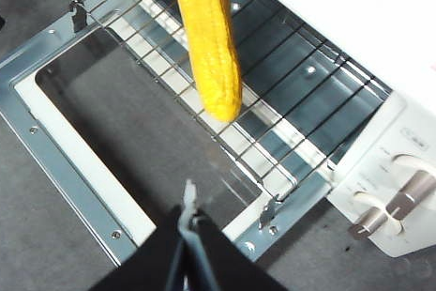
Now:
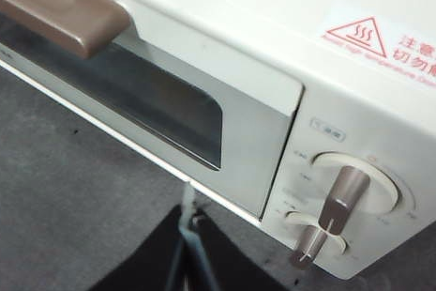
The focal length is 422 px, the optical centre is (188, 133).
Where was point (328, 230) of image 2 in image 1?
[392, 215]
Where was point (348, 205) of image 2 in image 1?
[415, 200]
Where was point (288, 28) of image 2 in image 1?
[403, 53]
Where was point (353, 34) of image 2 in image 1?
out of view
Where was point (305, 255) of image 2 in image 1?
[364, 229]
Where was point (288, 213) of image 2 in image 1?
[357, 192]
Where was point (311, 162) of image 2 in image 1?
[392, 159]
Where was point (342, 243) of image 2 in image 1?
[399, 227]
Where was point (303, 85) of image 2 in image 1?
[404, 102]
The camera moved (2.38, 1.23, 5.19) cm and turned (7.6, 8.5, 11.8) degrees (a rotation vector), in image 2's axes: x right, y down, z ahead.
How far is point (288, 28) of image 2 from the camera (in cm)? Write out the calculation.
In image 1: (403, 53)
Lens distortion: small
With the camera's turn undone = (403, 53) rotated by (-7.6, -8.5, -11.8) degrees = (313, 80)
Disparity in y = 80 - 28 = 52 px
Pixels from centre = 80 - 133 = -53 px
Depth = (focal length * move down - pixels from centre * move ahead) / disparity = (422 * 1.23 - (-53) * 5.19) / 52 = (519.06 - (-275.07)) / 52 = 794.13 / 52 = 15.3 cm
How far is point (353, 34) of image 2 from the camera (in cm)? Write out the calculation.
In image 1: out of view, so can't triangulate
Depth ~ 14.9 cm
